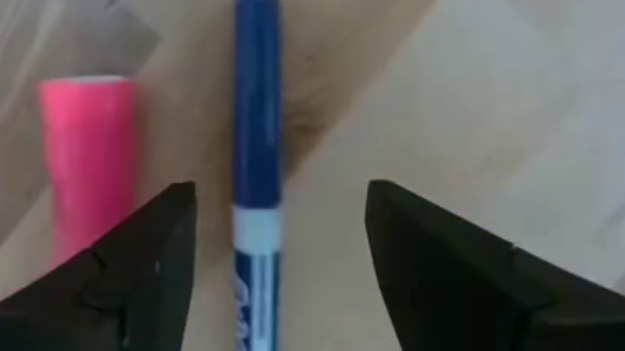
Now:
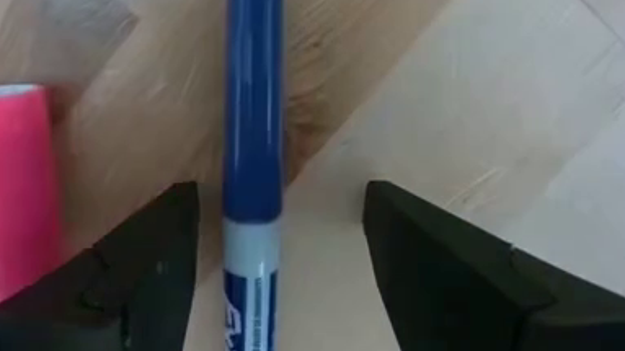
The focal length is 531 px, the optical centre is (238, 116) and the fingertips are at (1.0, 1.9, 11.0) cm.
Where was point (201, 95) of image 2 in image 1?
[214, 101]
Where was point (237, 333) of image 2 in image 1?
[246, 305]
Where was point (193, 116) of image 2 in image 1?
[207, 119]
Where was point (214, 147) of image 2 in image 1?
[225, 145]
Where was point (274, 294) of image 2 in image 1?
[277, 272]
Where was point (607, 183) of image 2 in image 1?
[564, 175]
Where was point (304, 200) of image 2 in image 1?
[304, 190]
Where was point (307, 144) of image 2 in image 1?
[305, 143]
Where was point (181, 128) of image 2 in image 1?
[197, 128]
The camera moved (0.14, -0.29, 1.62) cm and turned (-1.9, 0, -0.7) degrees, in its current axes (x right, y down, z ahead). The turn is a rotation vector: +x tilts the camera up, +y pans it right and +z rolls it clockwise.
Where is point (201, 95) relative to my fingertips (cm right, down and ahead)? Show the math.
In image 1: (214, 101)
Lens distortion: small
Without the rotation = (214, 101) rotated by (1.9, 0, 0.7) degrees = (214, 83)
Shift in x = 214 − 201 = 13 px
Pixels from centre = 214 − 238 = -24 px
Depth = (focal length × move right − pixels from centre × move ahead) / shift = (531 × 0.14 − (-24) × 1.62) / 13 = (74.34 − (-38.88)) / 13 = 113.22 / 13 = 8.7 cm
Right of the camera = (x − centre x) × depth / focal length = (201 − 238) × 8.7 / 531 = -0.6 cm
Down from the camera = (y − centre y) × depth / focal length = (95 − 116) × 8.7 / 531 = -0.3 cm
Offset = (right, down, depth) − fingertips = (-0.6, -0.3, 8.7) − (1.0, 1.9, 11.0) = (-1.6, -2.2, -2.3) cm
Would closing now pinch that exact spot? no
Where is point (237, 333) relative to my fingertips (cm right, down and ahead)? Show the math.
In image 1: (246, 305)
Lens distortion: small
Without the rotation = (246, 305) rotated by (1.9, 0, 0.7) degrees = (244, 285)
Shift in y = 285 − 333 = -48 px
Pixels from centre = 285 − 116 = 169 px
Depth = (focal length × move down − pixels from centre × move ahead) / shift = (531 × (-0.29) − 169 × 1.62) / (-48) = (-153.99 − 273.78) / (-48) = -427.77 / (-48) = 8.9 cm
Right of the camera = (x − centre x) × depth / focal length = (237 − 238) × 8.9 / 531 = 0.0 cm
Down from the camera = (y − centre y) × depth / focal length = (333 − 116) × 8.9 / 531 = 3.6 cm
Offset = (right, down, depth) − fingertips = (0.0, 3.6, 8.9) − (1.0, 1.9, 11.0) = (-1.0, 1.7, -2.1) cm
Would closing now pinch that exact spot? maybe
